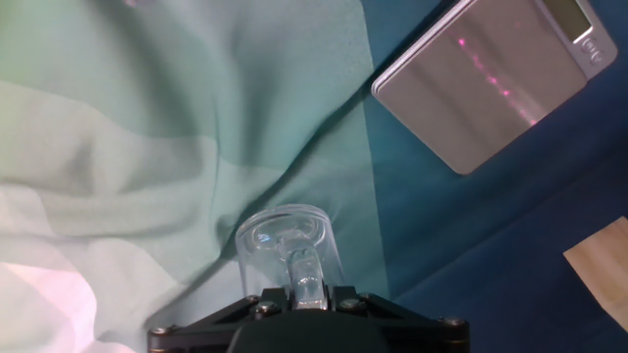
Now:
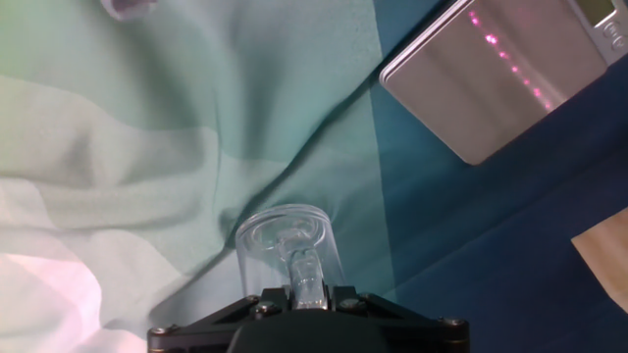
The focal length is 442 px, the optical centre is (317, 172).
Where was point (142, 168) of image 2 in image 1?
[142, 175]
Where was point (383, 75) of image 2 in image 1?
[374, 87]
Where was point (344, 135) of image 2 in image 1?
[339, 145]
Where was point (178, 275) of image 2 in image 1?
[174, 283]
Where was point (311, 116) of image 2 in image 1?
[306, 124]
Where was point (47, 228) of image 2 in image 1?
[46, 236]
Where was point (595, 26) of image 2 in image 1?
[573, 42]
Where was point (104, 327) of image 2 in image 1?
[98, 339]
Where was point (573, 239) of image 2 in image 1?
[565, 253]
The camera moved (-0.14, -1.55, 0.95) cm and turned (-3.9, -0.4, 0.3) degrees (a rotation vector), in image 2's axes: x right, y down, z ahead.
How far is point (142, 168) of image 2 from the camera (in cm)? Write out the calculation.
Match in image 1: (142, 175)
Lens distortion: small
With the camera's turn undone = (142, 175) rotated by (3.9, 0.4, -0.3) degrees = (145, 146)
Shift in y = 146 - 168 = -22 px
Pixels from centre = 146 - 172 = -26 px
Depth = (focal length * move down - pixels from centre * move ahead) / shift = (442 * (-1.55) - (-26) * 0.95) / (-22) = (-685.1 - (-24.7)) / (-22) = -660.4 / (-22) = 30.0 cm
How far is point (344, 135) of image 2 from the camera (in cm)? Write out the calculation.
Match in image 1: (339, 145)
Lens distortion: small
With the camera's turn undone = (339, 145) rotated by (3.9, 0.4, -0.3) degrees = (342, 114)
Shift in y = 114 - 135 = -21 px
Pixels from centre = 114 - 172 = -58 px
Depth = (focal length * move down - pixels from centre * move ahead) / shift = (442 * (-1.55) - (-58) * 0.95) / (-21) = (-685.1 - (-55.1)) / (-21) = -630 / (-21) = 30.0 cm
